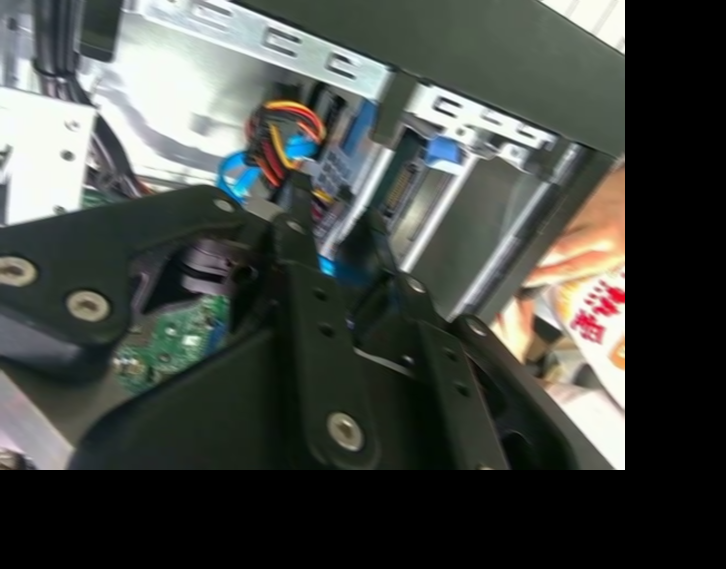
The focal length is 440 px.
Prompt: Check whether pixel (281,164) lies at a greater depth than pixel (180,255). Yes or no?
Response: Yes

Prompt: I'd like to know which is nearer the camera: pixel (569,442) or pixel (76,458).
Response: Pixel (76,458)

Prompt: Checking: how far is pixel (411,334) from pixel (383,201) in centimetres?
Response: 11.2 cm

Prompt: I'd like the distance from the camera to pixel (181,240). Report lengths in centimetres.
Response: 9.7 cm

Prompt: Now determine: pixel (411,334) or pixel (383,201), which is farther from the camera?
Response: Pixel (383,201)

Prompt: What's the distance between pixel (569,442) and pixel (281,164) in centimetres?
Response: 15.3 cm

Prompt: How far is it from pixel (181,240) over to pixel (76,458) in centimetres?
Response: 5.2 cm

